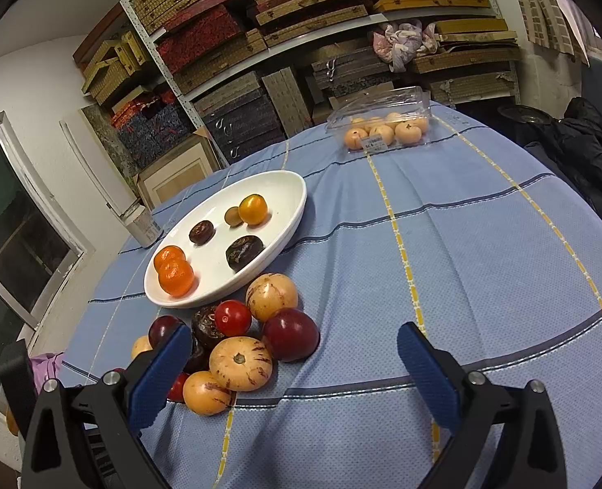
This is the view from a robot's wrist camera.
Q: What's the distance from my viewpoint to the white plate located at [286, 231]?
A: Approx. 239 mm.
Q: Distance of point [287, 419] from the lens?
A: Approx. 142 mm.
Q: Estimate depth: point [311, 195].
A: Approx. 345 mm.
